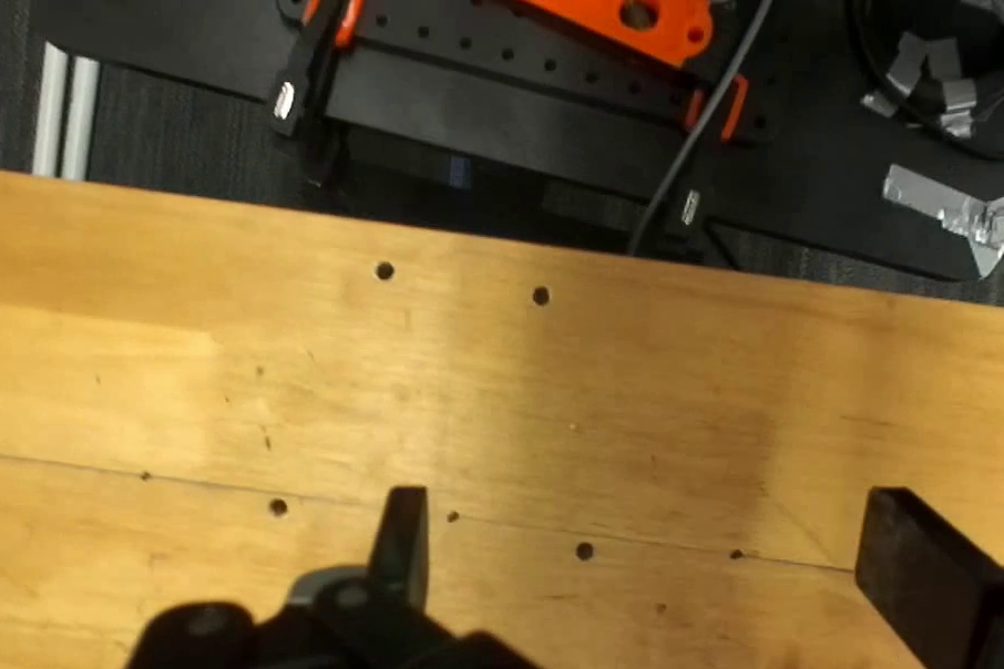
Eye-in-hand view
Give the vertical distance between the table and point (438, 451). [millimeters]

about 0 millimetres

